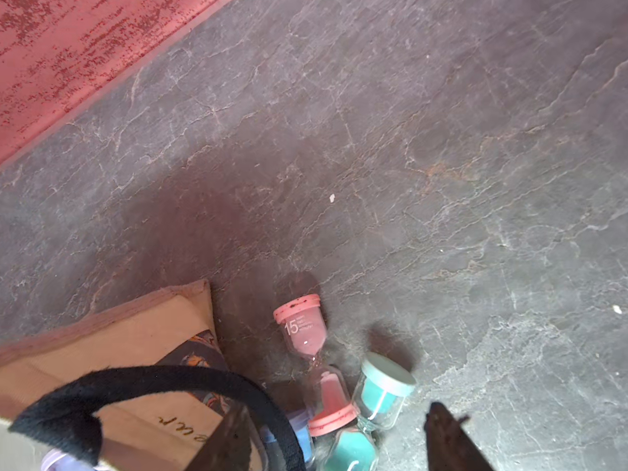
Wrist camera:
**Question:** For this image, determine the depth of the pink hourglass located at 307,338. Reply in plain English.
**Answer:** Its depth is about 285 millimeters.

**Question:** Out of the worktop located at 534,199 and point 302,176, which one is the farther away? Reply in plain English.
**Answer:** I think point 302,176.

**Question:** How far away from the viewer does the teal hourglass located at 354,453 sit? Reply in plain English.
**Answer:** 268 millimeters or so.

**Question:** i need the depth for point 127,45
Reply in plain English.
**Answer:** Around 497 millimeters.

**Question:** So is point 115,422 further from the camera than 390 millimeters, would you say? Yes or no?
**Answer:** No.

